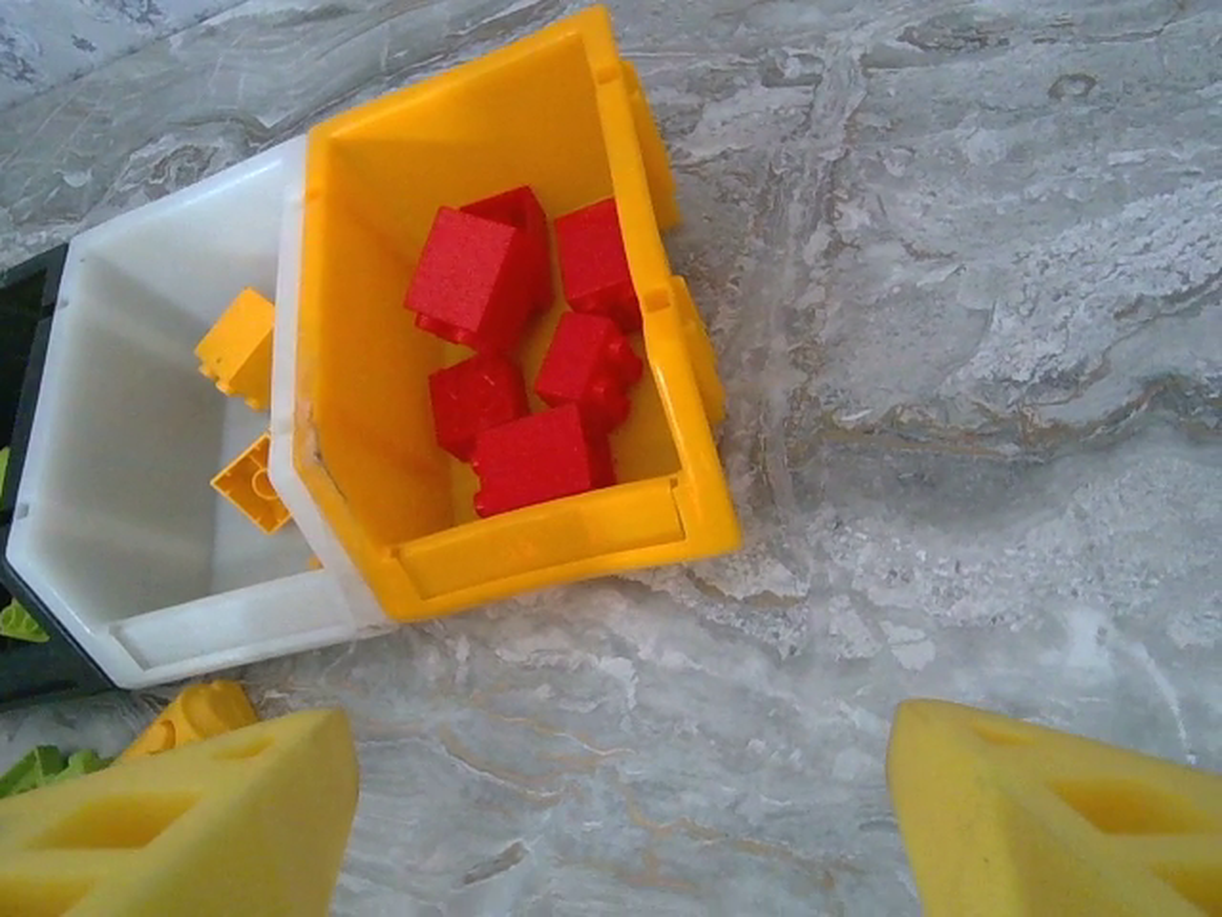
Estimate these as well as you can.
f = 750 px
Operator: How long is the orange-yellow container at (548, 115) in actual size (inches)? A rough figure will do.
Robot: 7 in.
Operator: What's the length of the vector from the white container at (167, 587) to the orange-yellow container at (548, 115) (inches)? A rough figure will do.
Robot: 9 in.
